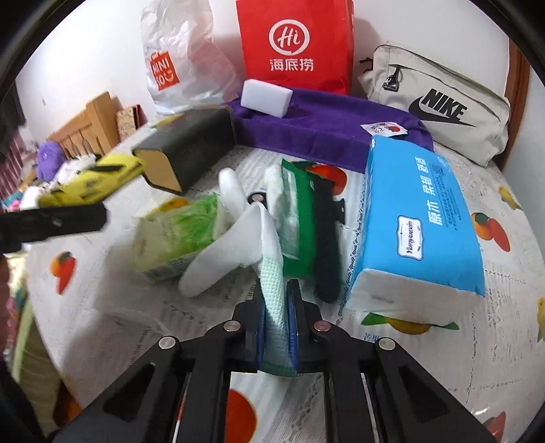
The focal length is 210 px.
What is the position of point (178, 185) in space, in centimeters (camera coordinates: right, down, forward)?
(-10.8, -5.1, 20.9)

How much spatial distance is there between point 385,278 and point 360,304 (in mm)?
37

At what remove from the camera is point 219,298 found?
141 millimetres

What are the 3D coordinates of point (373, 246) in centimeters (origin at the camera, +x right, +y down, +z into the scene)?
(4.9, 0.7, 9.9)

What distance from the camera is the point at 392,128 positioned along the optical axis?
0.270 metres

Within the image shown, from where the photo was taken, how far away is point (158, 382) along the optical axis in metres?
0.045

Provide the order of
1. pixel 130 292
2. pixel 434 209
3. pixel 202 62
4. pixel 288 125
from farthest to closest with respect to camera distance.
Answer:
pixel 202 62
pixel 288 125
pixel 130 292
pixel 434 209

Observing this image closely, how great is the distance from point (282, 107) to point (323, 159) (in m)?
0.148

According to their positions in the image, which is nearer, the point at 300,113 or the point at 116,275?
the point at 116,275

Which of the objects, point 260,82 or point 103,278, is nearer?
point 103,278

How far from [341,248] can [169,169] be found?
18.4 centimetres

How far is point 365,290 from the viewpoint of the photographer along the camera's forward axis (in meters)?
0.106

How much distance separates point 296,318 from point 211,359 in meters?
0.040

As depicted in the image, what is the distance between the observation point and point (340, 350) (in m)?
0.063

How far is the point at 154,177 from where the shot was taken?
0.719 ft

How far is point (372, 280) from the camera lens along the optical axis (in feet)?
0.317

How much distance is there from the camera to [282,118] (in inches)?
12.62

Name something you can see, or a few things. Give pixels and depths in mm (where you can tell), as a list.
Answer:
- blue tissue pack (419, 218): 103 mm
- fruit-print tablecloth (443, 358)
